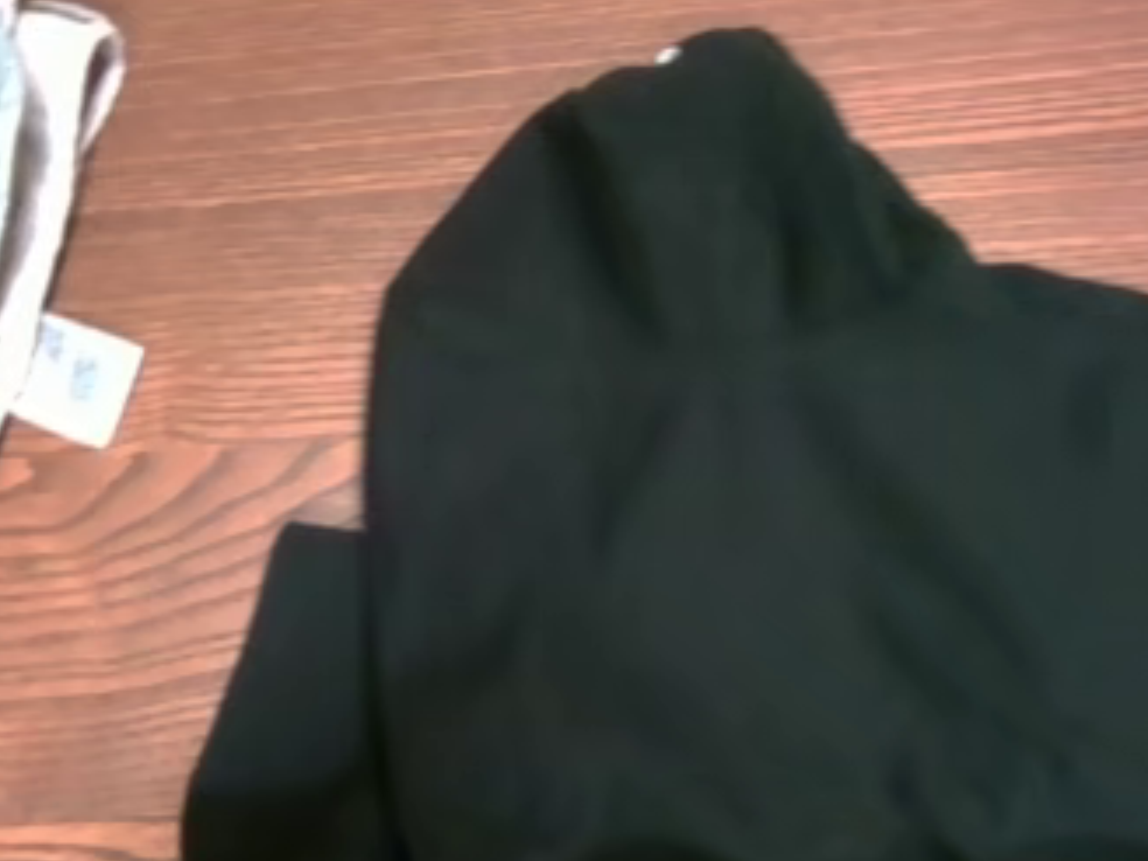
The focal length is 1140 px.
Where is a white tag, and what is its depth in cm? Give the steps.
Position in the image: (85, 365)
Edge pixels: (60, 436), (95, 330)
Apparent size = sqrt((95 - 60)^2 + (436 - 330)^2) = 112 px
Real size: about 3.9 cm
Depth = focal length * real size / apparent size = 1140 * 3.9 / 112 = 39.7 cm
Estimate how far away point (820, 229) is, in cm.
37.6
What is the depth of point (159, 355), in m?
0.395
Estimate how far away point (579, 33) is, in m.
0.414
